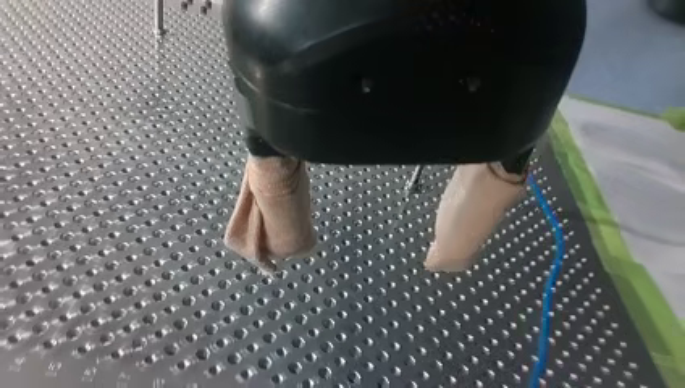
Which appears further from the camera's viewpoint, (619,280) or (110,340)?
(619,280)

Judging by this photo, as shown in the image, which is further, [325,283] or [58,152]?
[58,152]

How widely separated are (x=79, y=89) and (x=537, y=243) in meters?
0.498

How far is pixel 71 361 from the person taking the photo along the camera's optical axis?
0.961 feet

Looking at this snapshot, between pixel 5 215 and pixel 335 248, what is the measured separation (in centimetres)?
25.2

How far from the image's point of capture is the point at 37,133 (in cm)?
44.8

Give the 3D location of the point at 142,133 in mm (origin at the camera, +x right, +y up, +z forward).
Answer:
(-202, 75, 484)

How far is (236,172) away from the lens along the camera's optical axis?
1.542ft

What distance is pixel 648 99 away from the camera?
922 mm

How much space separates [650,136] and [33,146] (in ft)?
2.787

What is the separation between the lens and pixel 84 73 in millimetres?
545

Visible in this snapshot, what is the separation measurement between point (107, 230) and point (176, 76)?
272mm

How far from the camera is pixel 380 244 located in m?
0.439

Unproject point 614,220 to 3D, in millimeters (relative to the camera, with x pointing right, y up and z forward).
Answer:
(303, -13, 561)

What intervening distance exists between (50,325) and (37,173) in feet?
0.523

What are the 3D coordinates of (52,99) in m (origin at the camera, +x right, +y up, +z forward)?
(-0.296, 0.110, 0.493)

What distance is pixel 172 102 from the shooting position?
1.766 ft

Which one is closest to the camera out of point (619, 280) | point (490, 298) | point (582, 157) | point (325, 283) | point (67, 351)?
point (67, 351)

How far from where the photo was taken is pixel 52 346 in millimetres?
297

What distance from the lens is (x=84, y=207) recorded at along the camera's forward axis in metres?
0.390

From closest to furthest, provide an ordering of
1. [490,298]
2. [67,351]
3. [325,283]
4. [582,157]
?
[67,351], [325,283], [490,298], [582,157]

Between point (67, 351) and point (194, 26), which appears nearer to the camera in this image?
point (67, 351)

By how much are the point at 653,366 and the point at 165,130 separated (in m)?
0.489
